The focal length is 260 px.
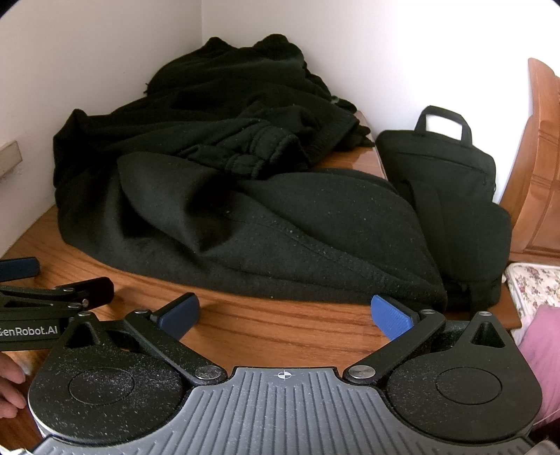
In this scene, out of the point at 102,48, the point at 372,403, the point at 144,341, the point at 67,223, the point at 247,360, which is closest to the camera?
the point at 372,403

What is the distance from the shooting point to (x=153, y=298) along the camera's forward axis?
163 mm

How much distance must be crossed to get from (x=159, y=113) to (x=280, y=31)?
0.432 metres

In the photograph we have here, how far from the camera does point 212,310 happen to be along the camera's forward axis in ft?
0.532

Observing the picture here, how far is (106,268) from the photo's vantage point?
7.04 inches

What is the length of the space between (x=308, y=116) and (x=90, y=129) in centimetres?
27.8

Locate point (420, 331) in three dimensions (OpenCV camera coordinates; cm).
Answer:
(4.4, 3.1, 7.3)

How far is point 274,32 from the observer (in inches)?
19.62

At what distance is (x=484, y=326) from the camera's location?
0.224 feet

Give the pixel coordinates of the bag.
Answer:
(451, 196)

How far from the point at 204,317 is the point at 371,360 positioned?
12.4 cm

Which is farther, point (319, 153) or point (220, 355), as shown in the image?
point (319, 153)

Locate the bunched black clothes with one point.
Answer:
(245, 210)

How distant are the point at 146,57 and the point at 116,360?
56.8cm

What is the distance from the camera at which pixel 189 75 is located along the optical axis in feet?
1.209

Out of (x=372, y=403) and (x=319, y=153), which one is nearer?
(x=372, y=403)

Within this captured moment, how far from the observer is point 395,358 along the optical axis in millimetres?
61

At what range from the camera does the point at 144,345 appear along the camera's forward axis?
0.068 metres

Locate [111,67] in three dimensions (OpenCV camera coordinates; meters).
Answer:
(-0.297, -0.292, 0.301)
